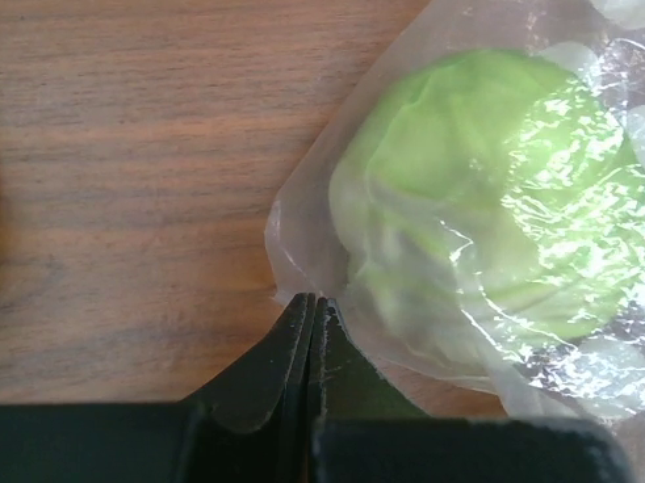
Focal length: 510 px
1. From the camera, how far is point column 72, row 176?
18.0 centimetres
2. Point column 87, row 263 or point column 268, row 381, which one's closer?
Point column 268, row 381
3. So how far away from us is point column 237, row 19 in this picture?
18.3 centimetres
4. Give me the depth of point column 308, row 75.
19.0 centimetres
